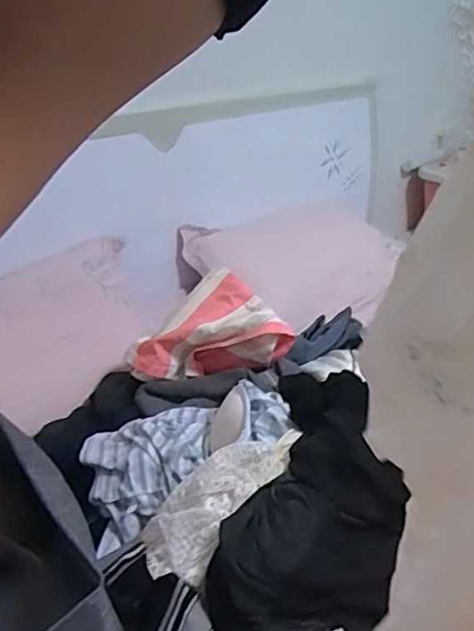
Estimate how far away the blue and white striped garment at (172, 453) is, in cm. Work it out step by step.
Edges: (97, 549), (289, 412)
Actual span ≈ 38.8 cm
Span in pixels = √((289 - 97)² + (549 - 412)²) = 236 px
Focal length ≈ 570 px
Depth = focal length × actual span / span in pixels = 570 × 38.8 / 236 = 93.7 cm
